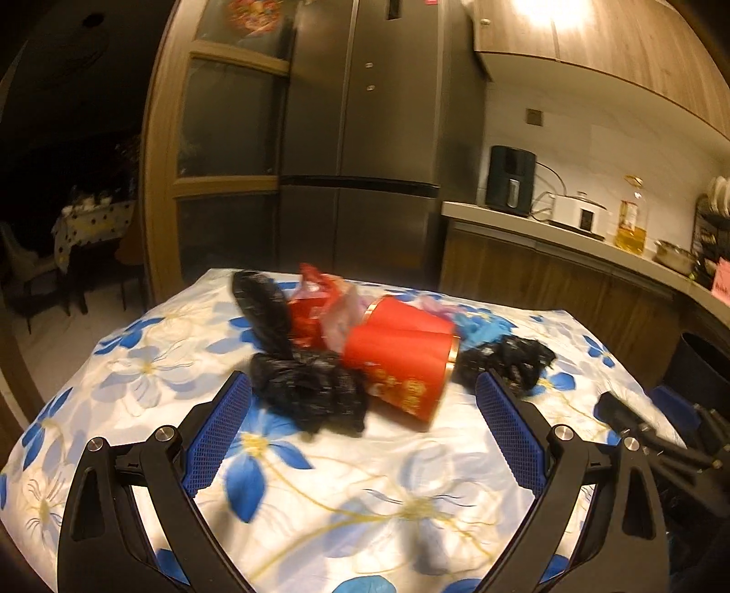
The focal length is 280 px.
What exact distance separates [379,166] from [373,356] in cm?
82.3

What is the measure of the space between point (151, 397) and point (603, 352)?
0.624 metres

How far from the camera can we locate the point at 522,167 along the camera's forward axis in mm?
989

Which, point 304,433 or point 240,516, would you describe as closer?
point 240,516

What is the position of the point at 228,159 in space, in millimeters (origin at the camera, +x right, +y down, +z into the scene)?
(-584, -603, 1019)

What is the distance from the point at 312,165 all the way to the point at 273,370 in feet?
3.369

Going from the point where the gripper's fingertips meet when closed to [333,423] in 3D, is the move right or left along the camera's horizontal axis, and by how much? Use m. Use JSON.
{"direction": "left", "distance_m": 0.022}

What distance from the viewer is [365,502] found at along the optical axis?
14.0 cm

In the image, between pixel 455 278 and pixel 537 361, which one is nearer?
pixel 537 361

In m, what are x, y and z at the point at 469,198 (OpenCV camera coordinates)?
(0.496, -0.468, 1.197)

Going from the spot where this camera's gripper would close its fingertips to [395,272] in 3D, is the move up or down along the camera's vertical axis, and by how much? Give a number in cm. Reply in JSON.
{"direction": "up", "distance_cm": 12.6}

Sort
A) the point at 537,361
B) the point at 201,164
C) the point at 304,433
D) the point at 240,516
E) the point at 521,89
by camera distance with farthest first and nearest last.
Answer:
the point at 521,89 → the point at 201,164 → the point at 537,361 → the point at 304,433 → the point at 240,516

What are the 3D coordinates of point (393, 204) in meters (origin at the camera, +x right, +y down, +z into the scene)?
(0.098, -0.312, 0.893)

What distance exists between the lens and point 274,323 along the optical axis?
20.2 centimetres

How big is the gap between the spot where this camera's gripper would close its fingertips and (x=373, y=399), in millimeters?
117

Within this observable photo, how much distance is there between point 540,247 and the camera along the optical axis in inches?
30.74

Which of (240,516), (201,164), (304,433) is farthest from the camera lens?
(201,164)

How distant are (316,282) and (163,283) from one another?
0.938 meters

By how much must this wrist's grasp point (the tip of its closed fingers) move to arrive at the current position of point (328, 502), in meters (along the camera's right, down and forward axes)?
(-0.021, 0.087, 0.006)

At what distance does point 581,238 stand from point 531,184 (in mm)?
465

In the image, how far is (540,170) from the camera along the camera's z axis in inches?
43.06

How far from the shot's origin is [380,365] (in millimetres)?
211

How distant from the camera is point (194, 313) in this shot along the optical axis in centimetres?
32.3

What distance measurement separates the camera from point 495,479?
15.9cm

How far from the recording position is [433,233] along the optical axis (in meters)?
0.906

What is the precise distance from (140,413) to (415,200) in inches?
34.23

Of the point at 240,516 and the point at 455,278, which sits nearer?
the point at 240,516
